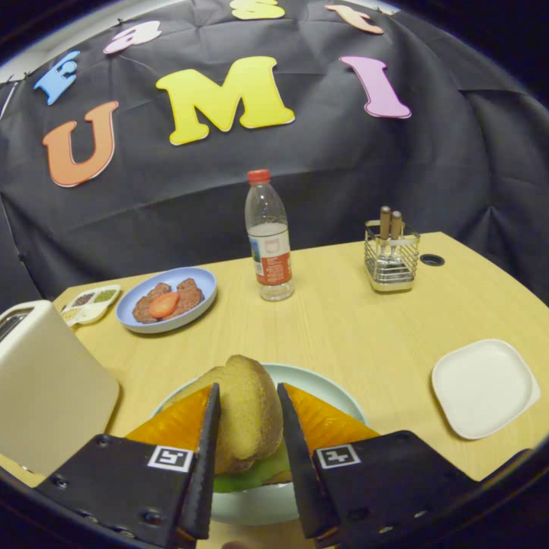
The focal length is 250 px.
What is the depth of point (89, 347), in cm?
36.9
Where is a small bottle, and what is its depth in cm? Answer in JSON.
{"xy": [268, 231], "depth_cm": 35.2}
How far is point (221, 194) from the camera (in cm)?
64.4
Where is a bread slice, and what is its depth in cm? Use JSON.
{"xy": [251, 424], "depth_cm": 10.2}
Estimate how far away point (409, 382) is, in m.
0.200
